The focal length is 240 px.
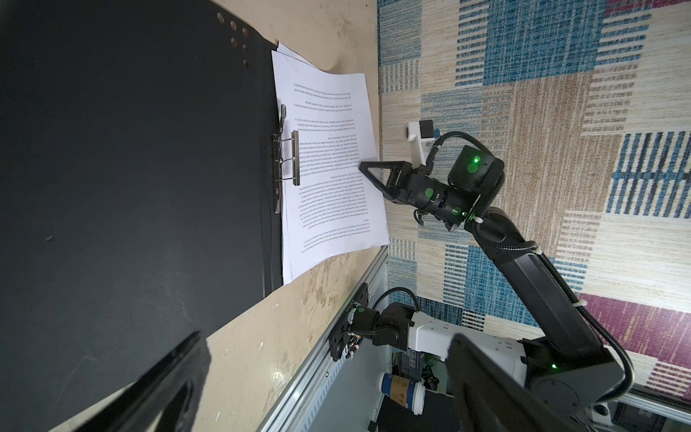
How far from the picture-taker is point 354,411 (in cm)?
65.6

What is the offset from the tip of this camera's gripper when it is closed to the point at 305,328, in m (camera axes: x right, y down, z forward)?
(-0.050, 0.147, 0.334)

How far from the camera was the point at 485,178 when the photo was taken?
38.9 cm

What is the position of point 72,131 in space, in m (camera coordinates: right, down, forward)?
(-0.173, -0.047, 0.159)

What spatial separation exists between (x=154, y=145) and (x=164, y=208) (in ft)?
0.162

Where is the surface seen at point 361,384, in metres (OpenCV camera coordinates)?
(0.077, 0.471, 0.692)

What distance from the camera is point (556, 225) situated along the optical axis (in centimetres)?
59.5

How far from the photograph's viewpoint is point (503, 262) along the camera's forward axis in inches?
15.35

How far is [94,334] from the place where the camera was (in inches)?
6.96

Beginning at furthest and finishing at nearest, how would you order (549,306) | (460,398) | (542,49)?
(542,49)
(549,306)
(460,398)

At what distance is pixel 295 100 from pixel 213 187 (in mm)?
176

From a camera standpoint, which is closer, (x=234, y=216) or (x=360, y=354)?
(x=234, y=216)

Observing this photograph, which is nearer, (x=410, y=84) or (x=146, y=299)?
(x=146, y=299)

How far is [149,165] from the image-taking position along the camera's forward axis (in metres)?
0.199

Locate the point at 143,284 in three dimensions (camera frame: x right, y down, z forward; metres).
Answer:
(-0.159, 0.059, 0.202)

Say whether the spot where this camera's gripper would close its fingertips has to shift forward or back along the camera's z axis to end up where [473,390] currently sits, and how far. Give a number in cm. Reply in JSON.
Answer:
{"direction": "back", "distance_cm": 1.9}

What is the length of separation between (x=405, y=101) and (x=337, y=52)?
1.011 ft

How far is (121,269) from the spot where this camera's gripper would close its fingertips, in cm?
18.9

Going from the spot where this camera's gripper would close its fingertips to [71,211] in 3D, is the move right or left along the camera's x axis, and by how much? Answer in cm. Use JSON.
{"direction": "left", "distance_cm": 17.5}

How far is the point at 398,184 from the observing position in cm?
42.5

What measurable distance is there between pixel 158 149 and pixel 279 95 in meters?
0.170

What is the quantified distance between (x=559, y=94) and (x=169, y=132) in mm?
736

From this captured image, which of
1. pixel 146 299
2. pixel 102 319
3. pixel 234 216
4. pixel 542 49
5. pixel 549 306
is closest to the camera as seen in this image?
pixel 102 319

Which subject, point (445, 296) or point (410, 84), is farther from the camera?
point (445, 296)

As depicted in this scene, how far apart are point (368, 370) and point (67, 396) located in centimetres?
71.7

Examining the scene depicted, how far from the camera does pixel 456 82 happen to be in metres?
0.617

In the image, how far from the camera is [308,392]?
447mm
